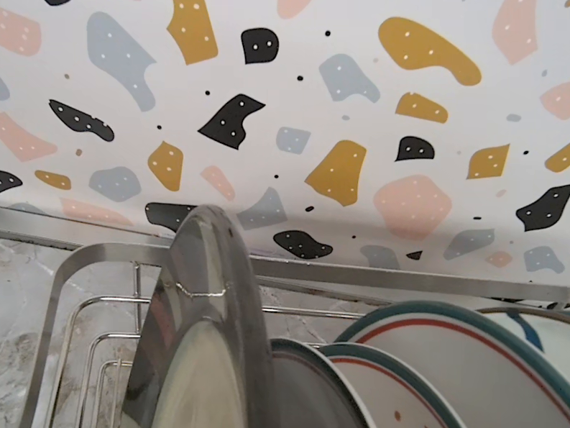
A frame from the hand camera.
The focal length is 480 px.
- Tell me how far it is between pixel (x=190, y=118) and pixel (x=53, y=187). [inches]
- 5.1 inches.
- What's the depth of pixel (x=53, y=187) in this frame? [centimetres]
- 36.7 centimetres.
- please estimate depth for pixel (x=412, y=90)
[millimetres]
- 308 millimetres.
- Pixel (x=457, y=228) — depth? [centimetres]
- 38.7 centimetres.
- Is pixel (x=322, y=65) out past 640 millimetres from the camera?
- Nope.
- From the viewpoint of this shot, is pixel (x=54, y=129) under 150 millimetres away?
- Nope.
